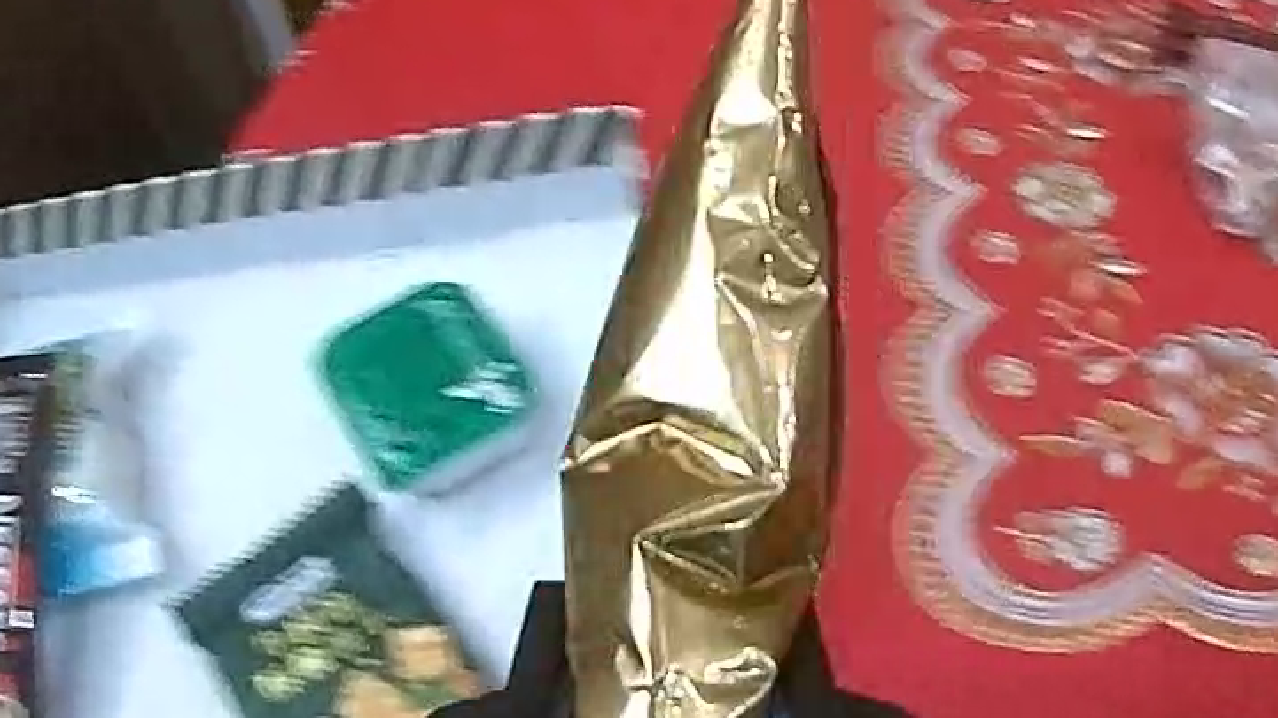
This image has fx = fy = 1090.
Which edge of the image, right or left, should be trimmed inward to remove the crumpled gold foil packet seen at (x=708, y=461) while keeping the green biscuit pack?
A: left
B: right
B

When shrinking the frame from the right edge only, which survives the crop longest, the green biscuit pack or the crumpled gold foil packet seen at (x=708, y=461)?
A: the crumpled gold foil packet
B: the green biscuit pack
B

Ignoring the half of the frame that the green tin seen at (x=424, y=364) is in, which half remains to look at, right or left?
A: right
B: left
A

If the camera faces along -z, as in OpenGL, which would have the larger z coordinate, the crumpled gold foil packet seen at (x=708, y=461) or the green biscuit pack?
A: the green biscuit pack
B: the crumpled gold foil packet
B

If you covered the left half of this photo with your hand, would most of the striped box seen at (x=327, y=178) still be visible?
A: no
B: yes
A

